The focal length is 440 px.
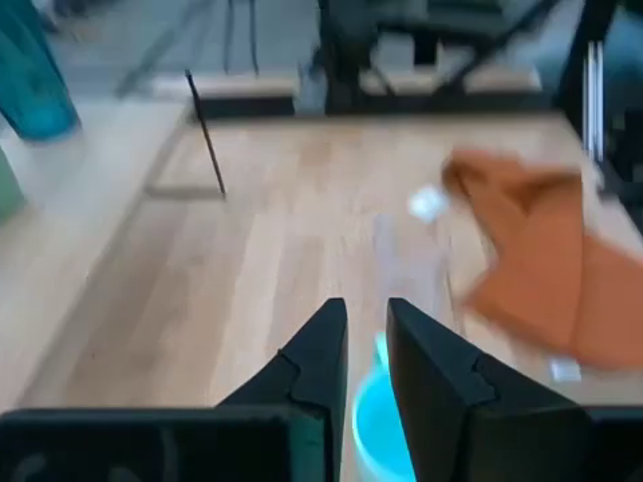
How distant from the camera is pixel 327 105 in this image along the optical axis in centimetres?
74.4

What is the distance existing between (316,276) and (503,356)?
20.8 cm

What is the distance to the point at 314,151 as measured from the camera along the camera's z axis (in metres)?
0.67

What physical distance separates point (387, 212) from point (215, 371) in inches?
11.35

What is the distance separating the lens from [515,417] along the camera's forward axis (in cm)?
4.7

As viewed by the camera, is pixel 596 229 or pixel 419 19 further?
pixel 419 19

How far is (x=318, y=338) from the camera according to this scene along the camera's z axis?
0.08 metres

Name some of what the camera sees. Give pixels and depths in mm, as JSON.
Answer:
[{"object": "blue mug", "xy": [379, 422], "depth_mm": 322}]

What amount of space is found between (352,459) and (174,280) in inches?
10.97

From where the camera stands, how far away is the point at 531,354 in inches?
15.88

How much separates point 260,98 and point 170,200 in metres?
0.28

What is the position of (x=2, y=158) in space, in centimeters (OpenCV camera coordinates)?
(-26.2, -6.7, 35.6)

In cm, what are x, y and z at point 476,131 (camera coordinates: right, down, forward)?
(24.7, -17.4, 68.8)

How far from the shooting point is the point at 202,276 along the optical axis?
50.1 cm

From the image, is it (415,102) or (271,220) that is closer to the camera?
(271,220)

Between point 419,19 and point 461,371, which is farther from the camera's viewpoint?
point 419,19

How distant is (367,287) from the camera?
47.4 cm

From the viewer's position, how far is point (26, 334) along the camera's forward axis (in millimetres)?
279
